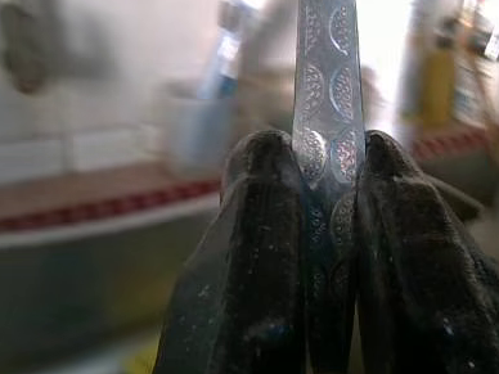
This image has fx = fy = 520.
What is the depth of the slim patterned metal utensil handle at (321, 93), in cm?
10.6
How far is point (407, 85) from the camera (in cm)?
49.2
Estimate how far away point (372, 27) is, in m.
0.481
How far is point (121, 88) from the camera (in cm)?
46.4
